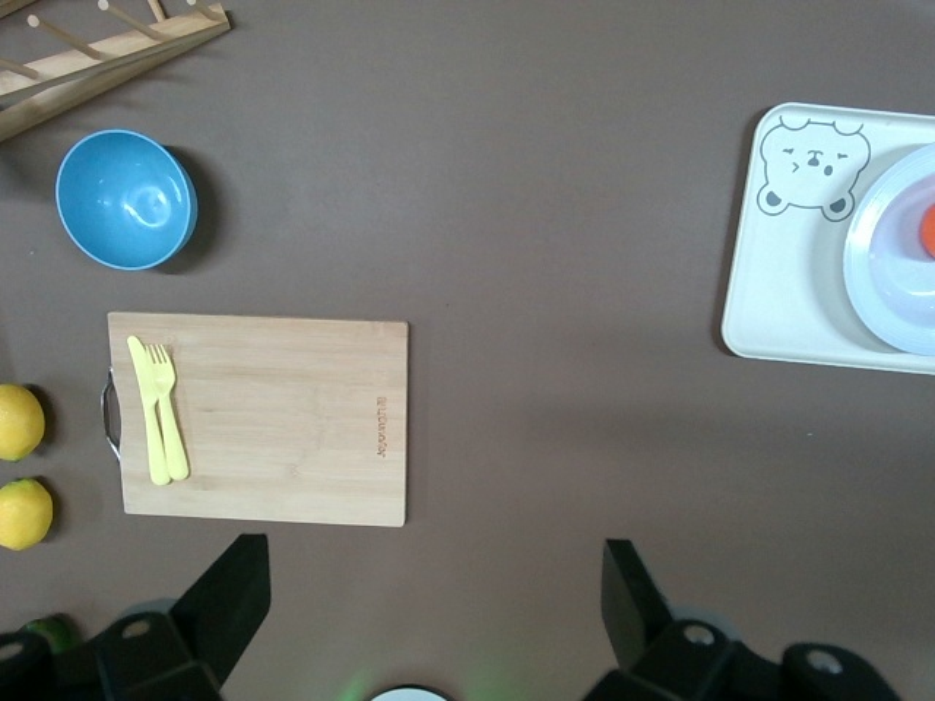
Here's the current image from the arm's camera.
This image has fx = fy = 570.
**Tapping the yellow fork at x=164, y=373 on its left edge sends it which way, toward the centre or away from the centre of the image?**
toward the centre

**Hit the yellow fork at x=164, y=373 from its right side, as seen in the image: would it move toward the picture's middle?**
no

